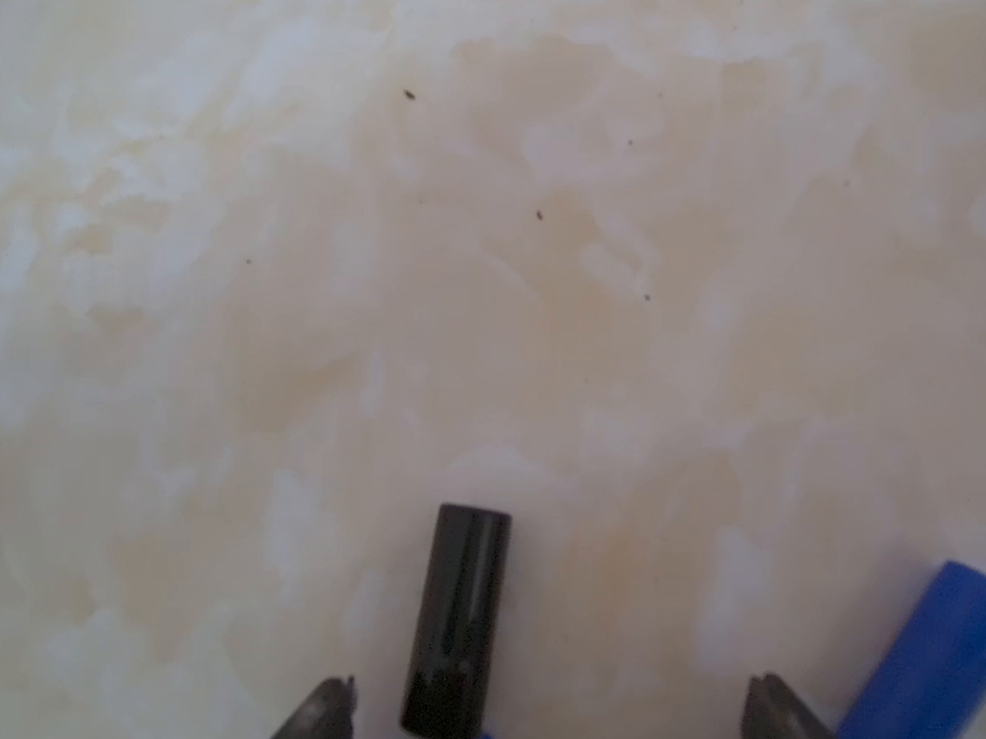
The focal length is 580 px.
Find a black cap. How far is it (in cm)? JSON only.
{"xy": [445, 696], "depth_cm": 9.5}
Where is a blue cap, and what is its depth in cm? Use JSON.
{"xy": [955, 646], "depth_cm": 9.0}
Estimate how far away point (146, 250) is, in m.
0.124
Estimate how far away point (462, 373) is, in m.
0.114
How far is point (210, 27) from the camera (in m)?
0.132
